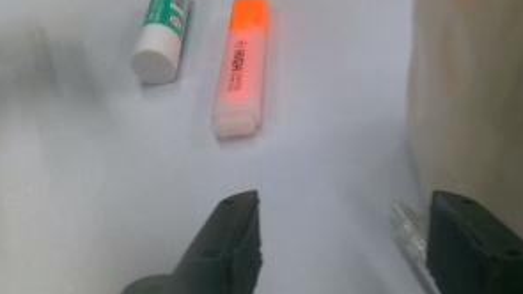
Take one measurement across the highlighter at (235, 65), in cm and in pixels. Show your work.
Actual size ≈ 2.4 cm
Edges: (221, 64), (262, 67)
Apparent size = √((262 - 221)² + (67 - 64)²) = 41 px
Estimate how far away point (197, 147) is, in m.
0.204
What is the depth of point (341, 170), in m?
0.183
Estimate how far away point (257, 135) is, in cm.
20.3
